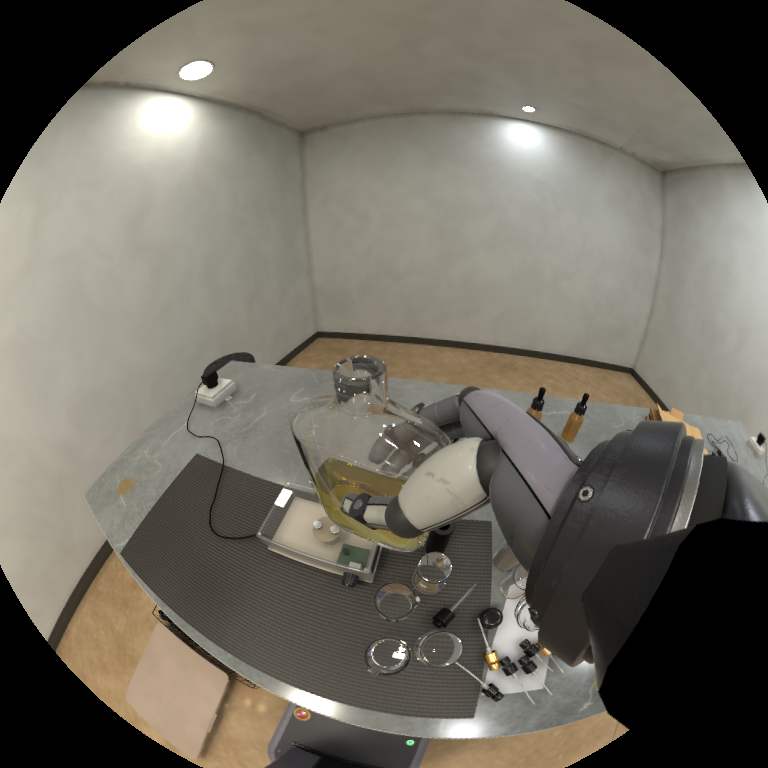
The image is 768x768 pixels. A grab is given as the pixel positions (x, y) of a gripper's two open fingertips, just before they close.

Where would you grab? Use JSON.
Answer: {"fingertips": [[432, 673], [443, 623]]}

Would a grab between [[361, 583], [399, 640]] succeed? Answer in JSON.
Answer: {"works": false, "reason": "blocked"}

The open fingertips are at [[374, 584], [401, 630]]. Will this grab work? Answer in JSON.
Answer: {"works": true}

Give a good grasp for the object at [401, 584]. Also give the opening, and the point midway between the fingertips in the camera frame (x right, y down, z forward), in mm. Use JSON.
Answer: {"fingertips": [[365, 602], [427, 603]], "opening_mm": 68, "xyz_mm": [13, 239, 205]}

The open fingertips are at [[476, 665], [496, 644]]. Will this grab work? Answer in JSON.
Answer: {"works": true}

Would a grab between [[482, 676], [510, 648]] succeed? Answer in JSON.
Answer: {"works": true}

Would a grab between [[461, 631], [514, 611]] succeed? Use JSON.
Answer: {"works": false, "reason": "blocked"}

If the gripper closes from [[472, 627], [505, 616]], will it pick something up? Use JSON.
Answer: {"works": true}

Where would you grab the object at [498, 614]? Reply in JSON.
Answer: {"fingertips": [[482, 602], [493, 636]]}

